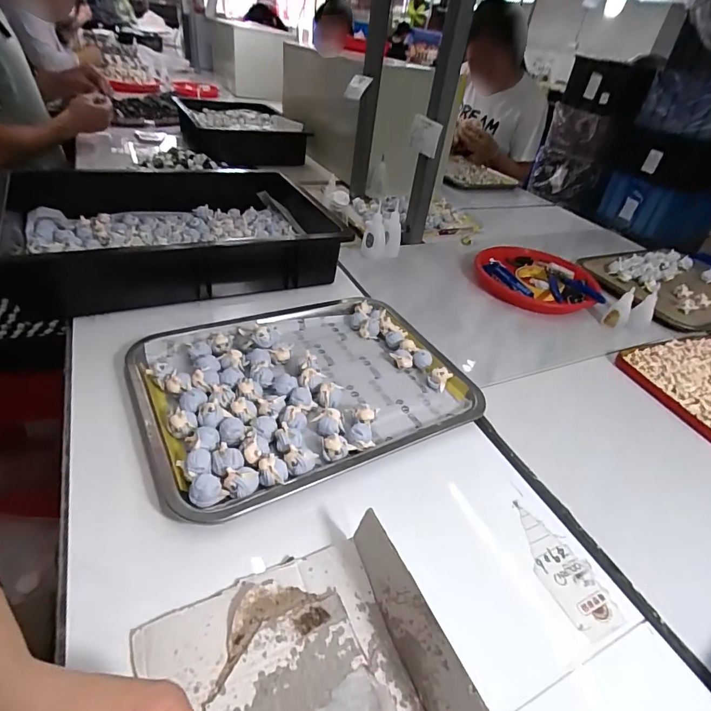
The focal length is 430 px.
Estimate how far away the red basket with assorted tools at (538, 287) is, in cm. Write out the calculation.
Edge pixels: (474, 258), (599, 293)
True span: about 23.0 cm
Apparent span = sqrt((599 - 474)^2 + (293 - 258)^2) = 130 px
Distance = focal length * true span / apparent span = 430 * 23.0 / 130 = 76.1 cm
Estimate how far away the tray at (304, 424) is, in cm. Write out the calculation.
Edge pixels: (161, 510), (481, 390)
True span: about 38.3 cm
Apparent span = sqrt((481 - 161)^2 + (510 - 390)^2) = 342 px
Distance = focal length * true span / apparent span = 430 * 38.3 / 342 = 48.2 cm
